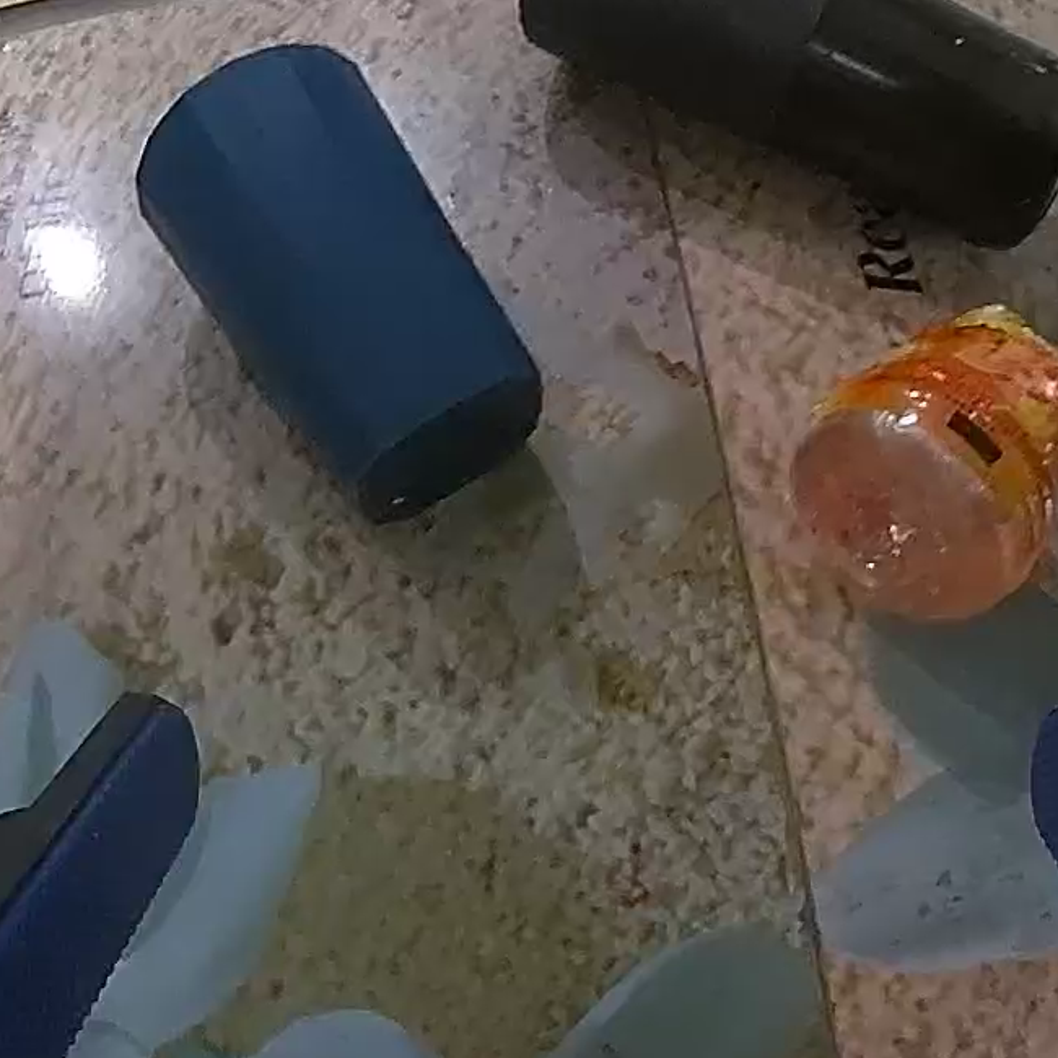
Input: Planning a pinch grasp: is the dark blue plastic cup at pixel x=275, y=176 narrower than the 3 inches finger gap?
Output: yes
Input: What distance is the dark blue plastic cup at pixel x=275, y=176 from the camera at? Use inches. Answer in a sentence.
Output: It's 9.0 inches away.
